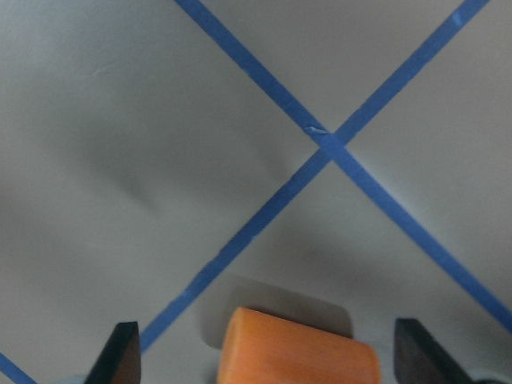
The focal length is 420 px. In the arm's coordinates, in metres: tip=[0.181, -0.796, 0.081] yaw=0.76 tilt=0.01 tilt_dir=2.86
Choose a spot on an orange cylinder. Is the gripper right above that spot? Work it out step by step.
Orange cylinder: at (273, 356)
Where the gripper would land: (253, 258)
Gap right in the picture ≈ 0.009 m
Gap up in the picture ≈ -0.043 m
Picture right, in the arm's axes = (cos(yaw), sin(yaw)) = (cos(0.76), sin(0.76)) = (0.725, 0.689)
Picture up, in the arm's axes = (-sin(yaw), cos(yaw)) = (-0.689, 0.725)
Move = gap right * picture right + gap up * picture up = 0.009 * (0.725, 0.689) + (-0.043) * (-0.689, 0.725) = (0.036, -0.025) m
Goal = tip + move = (0.181, -0.796) + (0.036, -0.025) = (0.217, -0.821) m
Distance to move = sqrt(0.036^2 + (-0.025)^2) = 0.044 m
Lined up (within 0.02 m)? 0.044 >= 0.02, so no
